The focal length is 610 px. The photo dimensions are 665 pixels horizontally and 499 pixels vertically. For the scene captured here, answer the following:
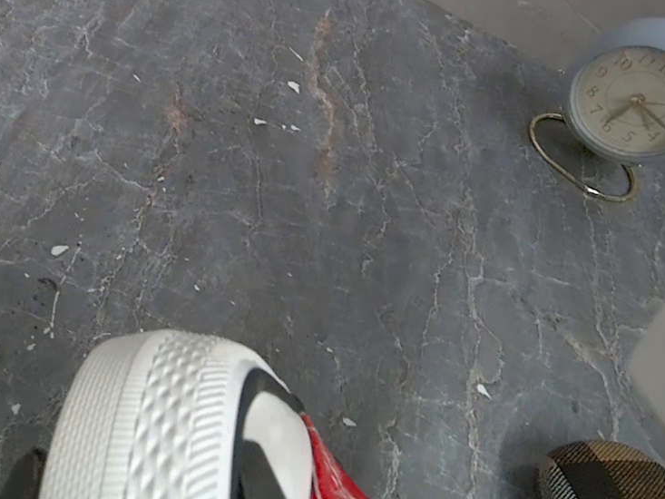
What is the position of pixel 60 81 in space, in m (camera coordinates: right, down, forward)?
(-0.168, -0.098, 0.349)

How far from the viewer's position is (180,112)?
376mm

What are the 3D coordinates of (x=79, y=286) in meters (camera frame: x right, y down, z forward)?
(-0.125, 0.019, 0.291)

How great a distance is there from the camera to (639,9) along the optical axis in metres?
0.579

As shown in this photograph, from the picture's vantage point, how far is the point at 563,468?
32.6cm

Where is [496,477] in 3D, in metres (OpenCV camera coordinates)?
(0.068, 0.096, 0.340)

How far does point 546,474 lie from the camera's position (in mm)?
326

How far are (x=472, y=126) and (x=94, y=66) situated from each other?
0.271 meters

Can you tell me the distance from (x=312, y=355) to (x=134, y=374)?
24.6 centimetres

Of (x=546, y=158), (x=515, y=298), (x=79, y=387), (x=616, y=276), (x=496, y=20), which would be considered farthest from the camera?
(x=496, y=20)

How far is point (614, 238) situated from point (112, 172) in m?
0.326

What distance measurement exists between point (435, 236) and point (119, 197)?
193 mm

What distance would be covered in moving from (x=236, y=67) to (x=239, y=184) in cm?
10.0

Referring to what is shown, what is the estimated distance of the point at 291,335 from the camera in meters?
0.330

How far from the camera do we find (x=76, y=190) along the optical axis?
1.035 feet

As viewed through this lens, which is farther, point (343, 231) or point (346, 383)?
point (343, 231)

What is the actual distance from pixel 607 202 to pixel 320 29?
222 millimetres

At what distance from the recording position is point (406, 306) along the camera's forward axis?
371 mm

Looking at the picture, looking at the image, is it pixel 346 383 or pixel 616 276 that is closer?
pixel 346 383

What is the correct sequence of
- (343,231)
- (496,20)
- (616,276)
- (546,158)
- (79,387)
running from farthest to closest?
(496,20)
(546,158)
(616,276)
(343,231)
(79,387)

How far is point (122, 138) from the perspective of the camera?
34.6 centimetres

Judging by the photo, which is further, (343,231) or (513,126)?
(513,126)

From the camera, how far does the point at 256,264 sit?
0.343 meters
